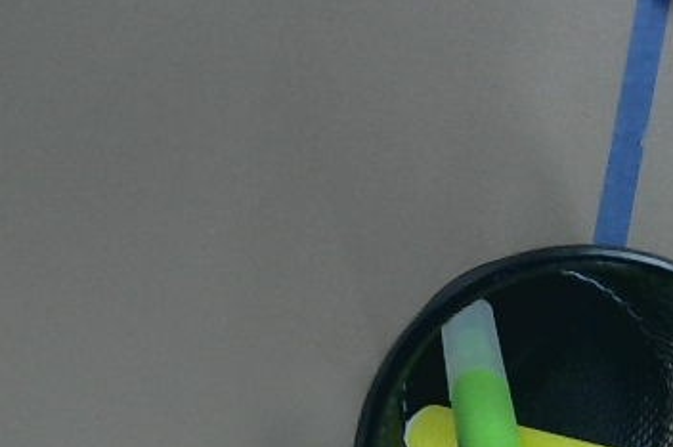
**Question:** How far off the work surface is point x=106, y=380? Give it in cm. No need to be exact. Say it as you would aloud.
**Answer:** Zero centimetres

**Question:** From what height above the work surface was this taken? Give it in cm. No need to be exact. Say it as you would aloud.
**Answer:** Twenty-six centimetres

